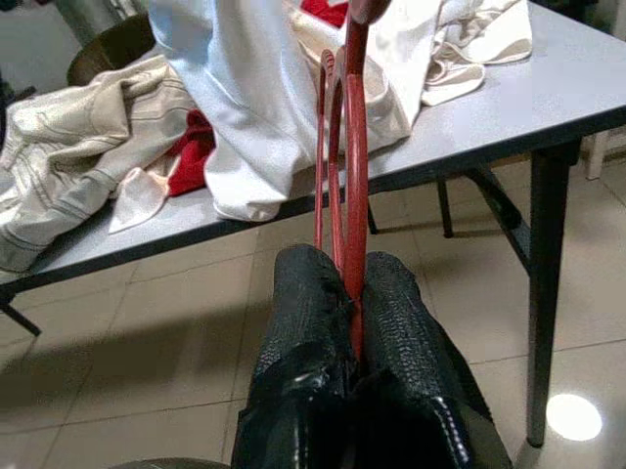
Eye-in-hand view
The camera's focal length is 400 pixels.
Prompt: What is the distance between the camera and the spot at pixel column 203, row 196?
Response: 14.9 inches

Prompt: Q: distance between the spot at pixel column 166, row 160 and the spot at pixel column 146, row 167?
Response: 0.9 inches

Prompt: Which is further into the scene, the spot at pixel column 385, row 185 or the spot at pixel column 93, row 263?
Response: the spot at pixel column 93, row 263

